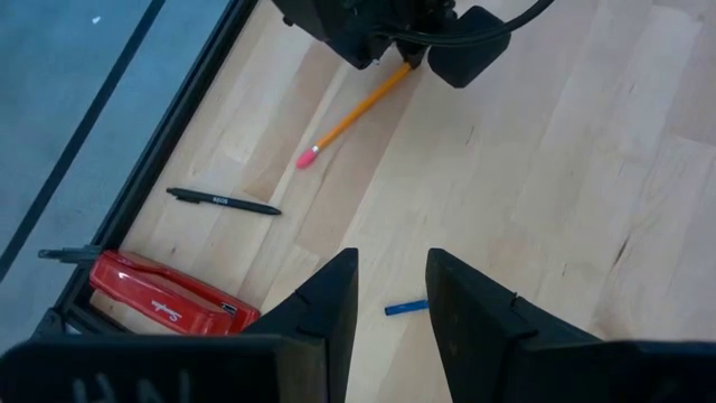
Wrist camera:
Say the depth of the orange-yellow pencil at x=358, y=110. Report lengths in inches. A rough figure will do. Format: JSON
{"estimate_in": 16}
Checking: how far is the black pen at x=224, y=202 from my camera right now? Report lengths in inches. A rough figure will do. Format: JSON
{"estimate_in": 16}
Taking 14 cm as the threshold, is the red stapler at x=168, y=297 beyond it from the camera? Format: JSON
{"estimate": true}
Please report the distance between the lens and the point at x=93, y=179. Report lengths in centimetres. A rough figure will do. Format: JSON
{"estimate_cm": 157}
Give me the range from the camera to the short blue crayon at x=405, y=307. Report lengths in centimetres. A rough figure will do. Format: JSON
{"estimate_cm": 34}
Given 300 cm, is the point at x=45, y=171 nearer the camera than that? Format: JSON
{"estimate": true}
